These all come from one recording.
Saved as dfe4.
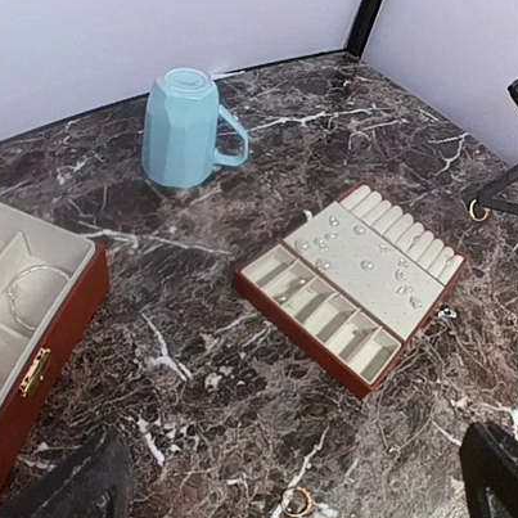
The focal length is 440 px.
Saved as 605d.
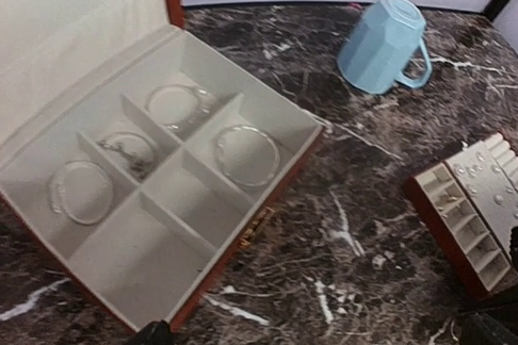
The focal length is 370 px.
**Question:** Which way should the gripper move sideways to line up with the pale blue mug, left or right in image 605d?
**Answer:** right

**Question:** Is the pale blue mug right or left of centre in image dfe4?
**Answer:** left

